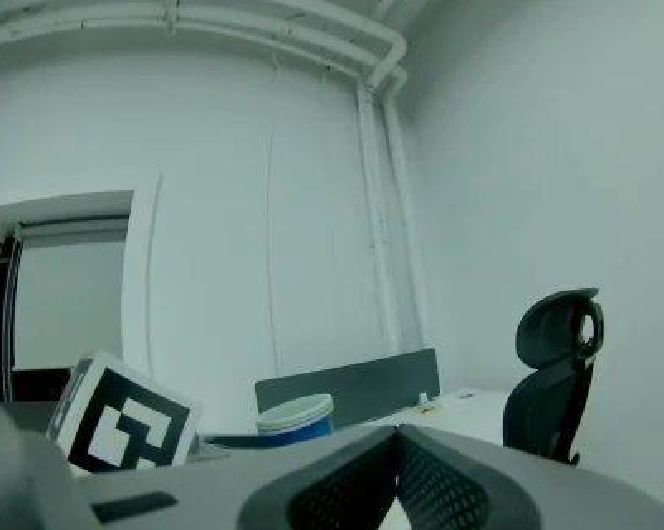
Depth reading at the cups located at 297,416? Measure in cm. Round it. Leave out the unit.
19
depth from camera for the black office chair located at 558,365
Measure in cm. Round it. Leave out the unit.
33
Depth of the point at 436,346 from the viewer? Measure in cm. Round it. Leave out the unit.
111
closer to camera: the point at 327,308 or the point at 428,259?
point at 327,308
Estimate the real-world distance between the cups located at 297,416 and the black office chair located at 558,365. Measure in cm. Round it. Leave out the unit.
49
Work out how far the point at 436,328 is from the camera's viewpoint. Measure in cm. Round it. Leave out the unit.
115
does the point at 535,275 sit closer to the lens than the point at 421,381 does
Yep.
